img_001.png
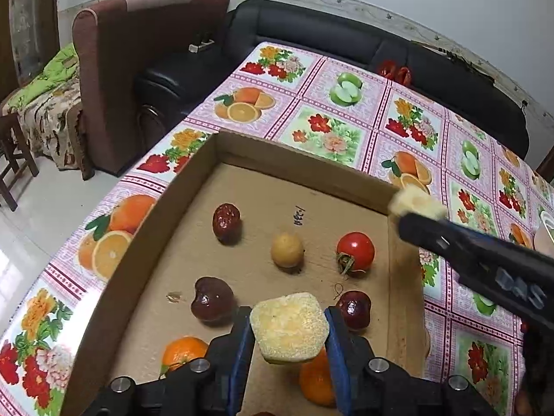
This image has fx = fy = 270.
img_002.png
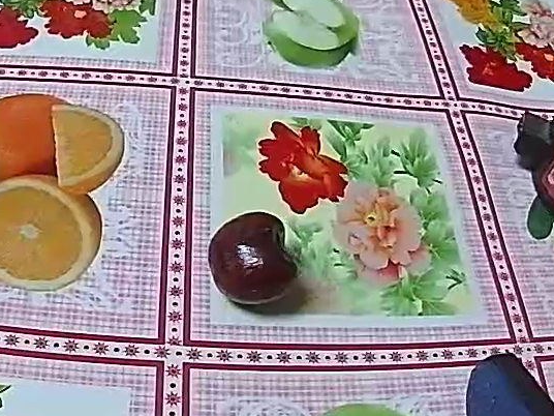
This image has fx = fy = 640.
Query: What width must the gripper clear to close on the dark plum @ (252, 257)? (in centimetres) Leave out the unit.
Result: 2.5
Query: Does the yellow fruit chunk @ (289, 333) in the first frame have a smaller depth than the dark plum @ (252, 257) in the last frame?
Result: yes
